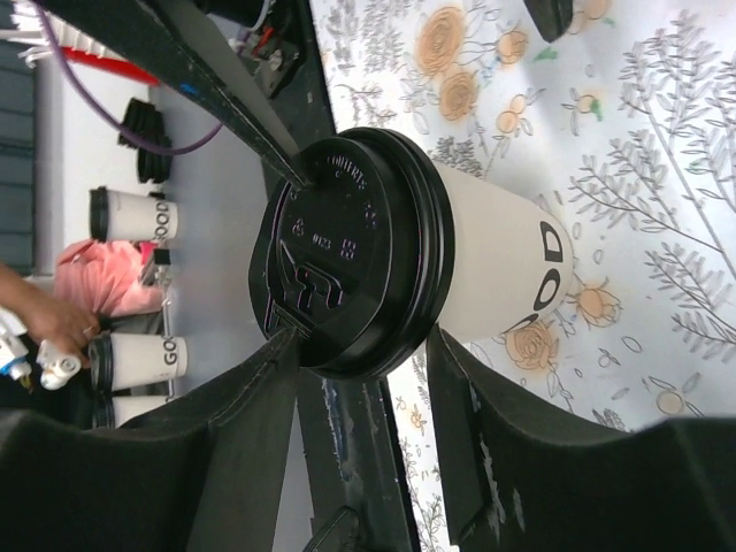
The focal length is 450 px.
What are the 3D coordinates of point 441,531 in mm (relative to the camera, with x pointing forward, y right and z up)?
(271, 44, -152)

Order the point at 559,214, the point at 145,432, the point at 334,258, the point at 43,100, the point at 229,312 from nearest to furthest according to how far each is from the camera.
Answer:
the point at 145,432, the point at 334,258, the point at 559,214, the point at 229,312, the point at 43,100

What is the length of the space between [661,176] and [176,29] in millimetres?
179

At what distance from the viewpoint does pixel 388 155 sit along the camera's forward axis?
0.466 feet

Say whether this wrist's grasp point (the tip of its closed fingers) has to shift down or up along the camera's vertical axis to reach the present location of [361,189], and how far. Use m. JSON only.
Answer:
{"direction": "up", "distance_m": 0.047}

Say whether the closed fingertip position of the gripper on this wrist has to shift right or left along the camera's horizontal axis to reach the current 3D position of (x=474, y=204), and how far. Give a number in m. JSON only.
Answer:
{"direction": "right", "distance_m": 0.037}

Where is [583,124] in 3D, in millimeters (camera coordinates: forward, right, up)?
(204, 98, 71)

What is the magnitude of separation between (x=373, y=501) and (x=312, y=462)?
0.084 metres

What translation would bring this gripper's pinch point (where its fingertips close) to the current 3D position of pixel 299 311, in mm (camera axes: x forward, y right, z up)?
(7, -22, 9)

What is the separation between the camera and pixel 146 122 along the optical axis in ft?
2.598

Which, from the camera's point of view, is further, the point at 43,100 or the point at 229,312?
the point at 43,100

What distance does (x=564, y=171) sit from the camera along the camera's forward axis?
0.211m

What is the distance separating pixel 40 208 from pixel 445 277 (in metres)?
2.374

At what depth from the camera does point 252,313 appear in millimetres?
495

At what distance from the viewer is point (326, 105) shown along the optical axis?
38.3 centimetres

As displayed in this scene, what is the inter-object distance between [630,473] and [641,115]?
189mm

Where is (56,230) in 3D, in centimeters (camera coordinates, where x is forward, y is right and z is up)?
(198.6, -138.4, 22.4)

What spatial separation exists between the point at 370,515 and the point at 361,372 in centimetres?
22.8

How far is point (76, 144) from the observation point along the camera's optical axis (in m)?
2.119

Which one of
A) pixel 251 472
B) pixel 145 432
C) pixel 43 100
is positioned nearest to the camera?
pixel 145 432

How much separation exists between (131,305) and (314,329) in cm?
88.3

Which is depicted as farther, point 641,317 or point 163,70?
point 641,317

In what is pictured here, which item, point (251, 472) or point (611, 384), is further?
point (611, 384)

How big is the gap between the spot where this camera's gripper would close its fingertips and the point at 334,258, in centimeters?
2.8

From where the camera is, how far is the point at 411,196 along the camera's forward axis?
0.439 feet

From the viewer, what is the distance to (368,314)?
12.9 centimetres

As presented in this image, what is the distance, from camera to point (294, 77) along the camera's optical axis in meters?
0.429
